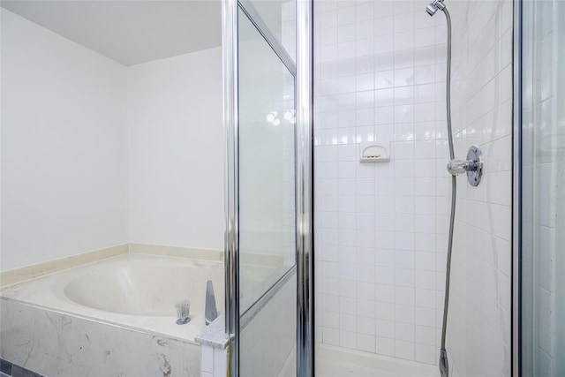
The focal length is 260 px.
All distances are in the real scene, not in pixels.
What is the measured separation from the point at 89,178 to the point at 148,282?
0.88 m

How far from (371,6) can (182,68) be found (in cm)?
141

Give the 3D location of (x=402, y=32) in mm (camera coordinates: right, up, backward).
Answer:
(635, 829, -1365)

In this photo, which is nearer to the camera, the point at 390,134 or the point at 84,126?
the point at 390,134

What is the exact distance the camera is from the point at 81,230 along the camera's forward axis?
1.85m

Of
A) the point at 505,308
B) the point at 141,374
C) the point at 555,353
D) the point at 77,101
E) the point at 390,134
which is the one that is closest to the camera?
the point at 555,353

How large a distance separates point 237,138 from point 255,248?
0.41 meters

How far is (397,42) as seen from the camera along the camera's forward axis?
1371mm

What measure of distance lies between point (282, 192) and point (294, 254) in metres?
0.25

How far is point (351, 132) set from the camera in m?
1.45

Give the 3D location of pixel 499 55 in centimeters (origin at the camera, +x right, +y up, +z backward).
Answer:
(63, 39, -75)

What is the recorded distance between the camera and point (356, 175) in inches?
57.3

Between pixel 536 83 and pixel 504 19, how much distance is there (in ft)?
0.96

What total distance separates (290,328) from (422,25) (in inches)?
61.1

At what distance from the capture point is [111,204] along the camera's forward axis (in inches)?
80.7

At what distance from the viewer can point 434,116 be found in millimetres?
1310

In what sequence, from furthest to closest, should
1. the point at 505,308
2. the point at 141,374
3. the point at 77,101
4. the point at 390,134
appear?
the point at 77,101 > the point at 390,134 > the point at 141,374 > the point at 505,308

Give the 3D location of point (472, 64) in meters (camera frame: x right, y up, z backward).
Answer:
(0.73, 0.47, -0.99)

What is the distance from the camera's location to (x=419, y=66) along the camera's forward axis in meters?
1.33

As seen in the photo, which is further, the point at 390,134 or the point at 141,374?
the point at 390,134

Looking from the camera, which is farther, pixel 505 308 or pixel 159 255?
pixel 159 255

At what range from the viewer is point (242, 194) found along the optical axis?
0.88m

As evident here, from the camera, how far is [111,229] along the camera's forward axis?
205 cm
